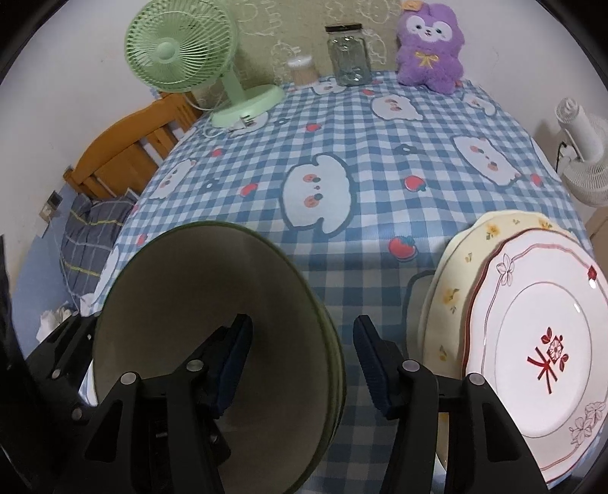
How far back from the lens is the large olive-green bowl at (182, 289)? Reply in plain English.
Relative to the camera, the large olive-green bowl at (182, 289) sits at a depth of 115 millimetres.
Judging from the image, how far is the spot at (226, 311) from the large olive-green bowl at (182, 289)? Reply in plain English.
The large olive-green bowl at (182, 289) lies at a distance from the spot at (226, 311) of about 27 millimetres.
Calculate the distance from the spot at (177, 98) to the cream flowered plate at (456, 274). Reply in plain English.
Measured point to point, the spot at (177, 98) and the cream flowered plate at (456, 274) are 693 millimetres apart.
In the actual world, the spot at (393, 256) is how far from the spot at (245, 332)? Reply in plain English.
Straight-line distance, the spot at (393, 256) to the spot at (245, 332): 133 millimetres.
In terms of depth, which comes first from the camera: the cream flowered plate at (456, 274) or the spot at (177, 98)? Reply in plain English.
In the depth comparison of the cream flowered plate at (456, 274) and the spot at (177, 98), the closer one is the cream flowered plate at (456, 274).
